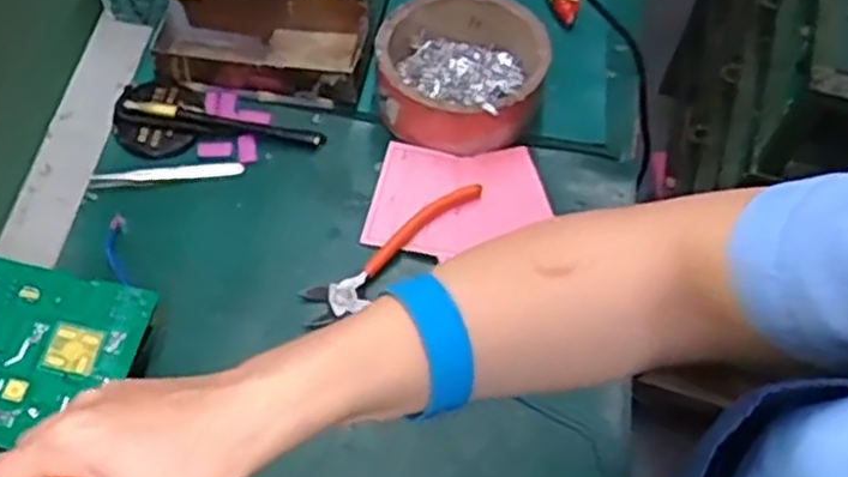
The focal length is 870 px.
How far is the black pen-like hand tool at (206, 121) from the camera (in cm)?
66.4
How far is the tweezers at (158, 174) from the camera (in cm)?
64.5
